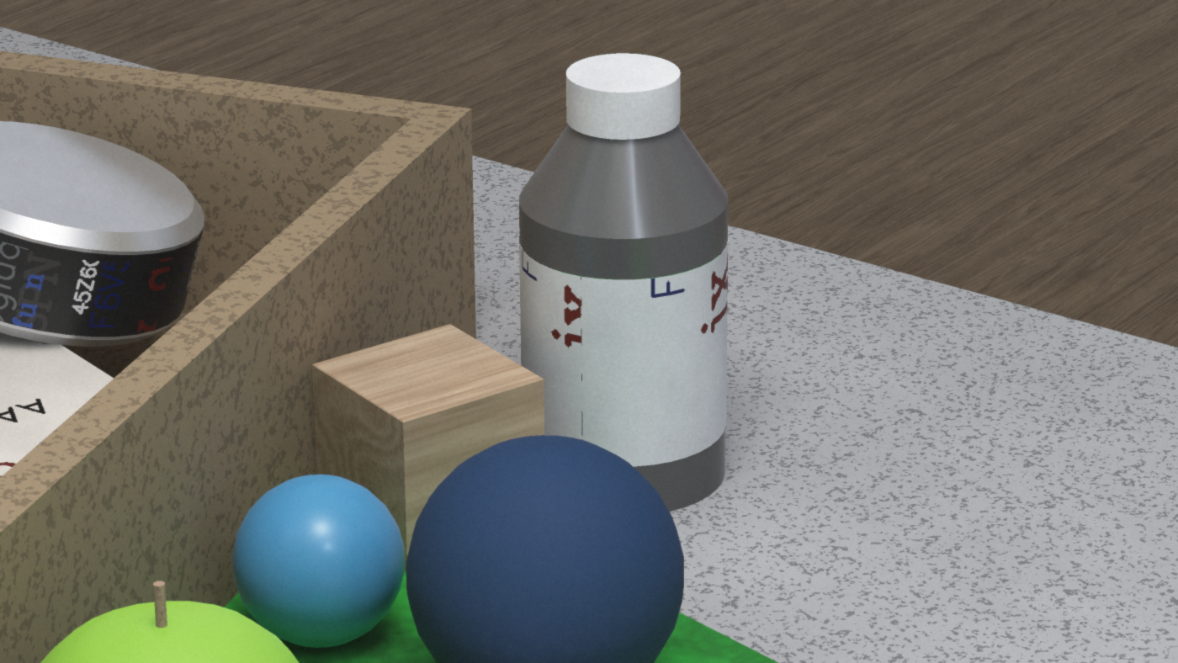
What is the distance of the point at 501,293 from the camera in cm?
108.8

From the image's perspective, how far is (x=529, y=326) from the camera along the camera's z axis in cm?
94.4

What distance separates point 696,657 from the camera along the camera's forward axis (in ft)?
2.878

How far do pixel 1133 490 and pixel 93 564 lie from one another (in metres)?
0.297

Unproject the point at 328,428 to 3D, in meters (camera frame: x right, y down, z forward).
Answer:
(-0.069, 0.026, 0.934)

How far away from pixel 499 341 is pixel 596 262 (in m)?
0.139

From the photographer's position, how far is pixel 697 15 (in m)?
4.199

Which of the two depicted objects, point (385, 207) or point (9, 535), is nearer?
point (9, 535)

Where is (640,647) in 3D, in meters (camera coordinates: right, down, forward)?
(0.012, 0.074, 0.828)

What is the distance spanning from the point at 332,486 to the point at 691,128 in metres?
3.003

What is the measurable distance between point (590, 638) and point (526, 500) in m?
0.035

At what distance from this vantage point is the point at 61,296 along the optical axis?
38.09 inches

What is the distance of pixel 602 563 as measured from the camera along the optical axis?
0.816m

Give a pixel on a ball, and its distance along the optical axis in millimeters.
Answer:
(545, 559), 813 millimeters

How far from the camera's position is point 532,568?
32.03 inches

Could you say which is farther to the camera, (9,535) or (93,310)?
(93,310)

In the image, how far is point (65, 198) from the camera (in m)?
0.982
